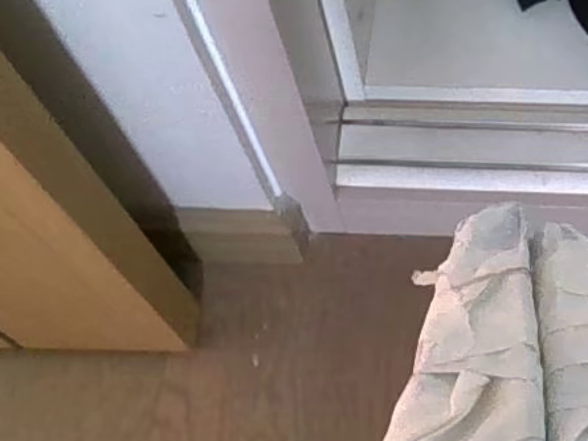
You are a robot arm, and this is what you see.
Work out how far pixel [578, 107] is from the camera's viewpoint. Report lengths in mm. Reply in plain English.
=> Relative to the camera, pixel [578, 107] sits at a depth of 730 mm.
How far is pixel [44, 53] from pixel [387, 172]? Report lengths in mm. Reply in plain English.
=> Pixel [387, 172] lies at a distance from pixel [44, 53] of about 286 mm.
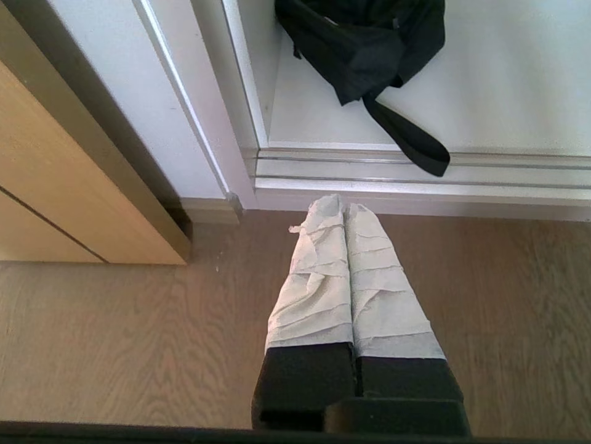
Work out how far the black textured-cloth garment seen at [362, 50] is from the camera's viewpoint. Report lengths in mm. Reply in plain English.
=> Relative to the camera, the black textured-cloth garment seen at [362, 50] sits at a depth of 718 mm.
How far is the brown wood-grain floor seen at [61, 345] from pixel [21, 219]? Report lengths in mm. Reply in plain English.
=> Pixel [21, 219] lies at a distance from the brown wood-grain floor seen at [61, 345] of about 239 mm.
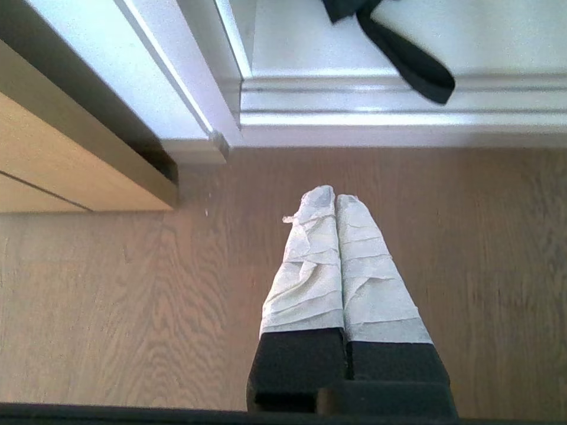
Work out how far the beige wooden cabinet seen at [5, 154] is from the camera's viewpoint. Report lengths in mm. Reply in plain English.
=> Relative to the camera, the beige wooden cabinet seen at [5, 154] sits at a depth of 476 mm.
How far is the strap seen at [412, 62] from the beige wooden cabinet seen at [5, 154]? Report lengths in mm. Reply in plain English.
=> The beige wooden cabinet seen at [5, 154] lies at a distance from the strap seen at [412, 62] of about 600 mm.
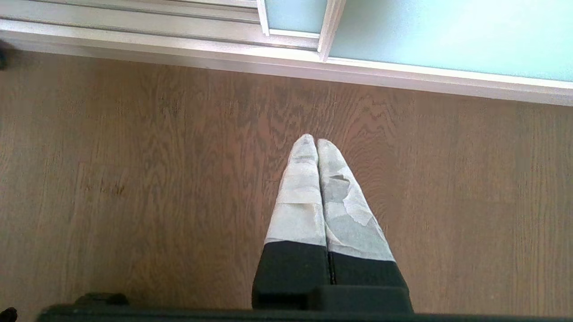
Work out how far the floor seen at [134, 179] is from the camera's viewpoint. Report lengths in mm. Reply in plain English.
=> Relative to the camera, the floor seen at [134, 179] sits at a depth of 603 mm.
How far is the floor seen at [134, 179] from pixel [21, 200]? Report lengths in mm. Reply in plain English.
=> Pixel [21, 200] lies at a distance from the floor seen at [134, 179] of about 235 mm.
